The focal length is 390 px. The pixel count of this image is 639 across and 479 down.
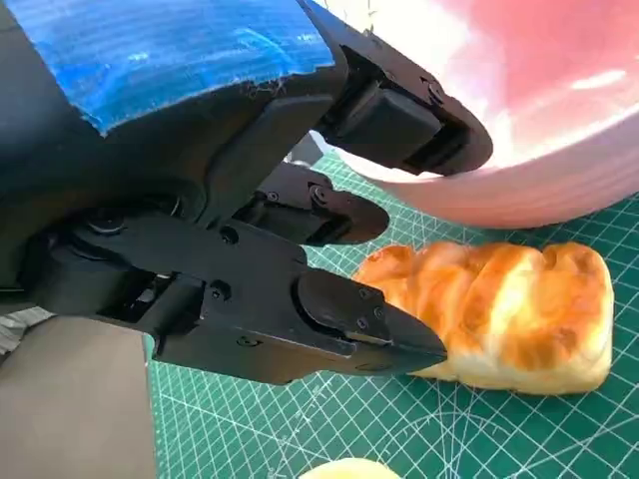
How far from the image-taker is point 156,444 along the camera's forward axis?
0.855ft

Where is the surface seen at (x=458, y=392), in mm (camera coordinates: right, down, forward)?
(62, 66, 171)

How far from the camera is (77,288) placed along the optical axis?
6.3 centimetres

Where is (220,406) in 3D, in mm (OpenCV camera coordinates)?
(-63, 106, 251)

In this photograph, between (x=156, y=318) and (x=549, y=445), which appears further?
(x=549, y=445)

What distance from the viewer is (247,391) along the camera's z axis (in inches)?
9.74

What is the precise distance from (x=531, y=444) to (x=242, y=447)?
0.148m

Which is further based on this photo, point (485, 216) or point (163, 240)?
point (485, 216)

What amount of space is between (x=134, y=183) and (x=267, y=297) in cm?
3.2

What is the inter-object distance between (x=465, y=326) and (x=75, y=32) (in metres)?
0.143

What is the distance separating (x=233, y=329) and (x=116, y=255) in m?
0.023

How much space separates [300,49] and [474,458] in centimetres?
15.6

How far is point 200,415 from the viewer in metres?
0.256

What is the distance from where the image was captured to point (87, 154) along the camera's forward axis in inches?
2.11

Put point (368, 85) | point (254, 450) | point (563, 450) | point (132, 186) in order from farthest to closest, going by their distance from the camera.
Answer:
1. point (254, 450)
2. point (563, 450)
3. point (368, 85)
4. point (132, 186)

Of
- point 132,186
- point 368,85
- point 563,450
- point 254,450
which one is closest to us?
point 132,186

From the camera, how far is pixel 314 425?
20.1 cm

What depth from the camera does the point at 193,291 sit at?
0.230 ft

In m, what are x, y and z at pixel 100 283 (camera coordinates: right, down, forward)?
(-0.036, 0.007, 0.063)

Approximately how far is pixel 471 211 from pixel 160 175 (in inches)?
4.55

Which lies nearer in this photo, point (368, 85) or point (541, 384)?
point (368, 85)

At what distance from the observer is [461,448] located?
0.154 meters

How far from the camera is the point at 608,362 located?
0.131 metres
